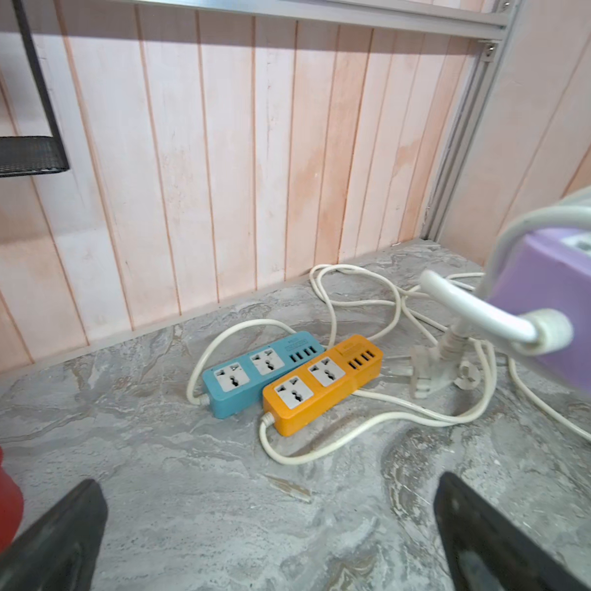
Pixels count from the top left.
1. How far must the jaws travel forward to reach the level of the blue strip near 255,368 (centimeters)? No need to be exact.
Approximately 27 centimeters.
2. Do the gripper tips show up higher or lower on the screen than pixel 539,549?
In the camera image, the gripper tips appear higher than pixel 539,549.
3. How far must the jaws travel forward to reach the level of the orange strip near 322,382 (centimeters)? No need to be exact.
Approximately 24 centimeters.
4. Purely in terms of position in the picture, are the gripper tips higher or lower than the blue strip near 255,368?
The gripper tips are lower in the picture.
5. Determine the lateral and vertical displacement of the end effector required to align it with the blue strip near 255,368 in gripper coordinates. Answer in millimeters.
The alignment correction needed for the blue strip near 255,368 in gripper coordinates is 18 millimeters to the left and 162 millimeters down.
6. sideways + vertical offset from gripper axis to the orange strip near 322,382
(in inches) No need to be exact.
Move 2 inches to the right and 6 inches down.
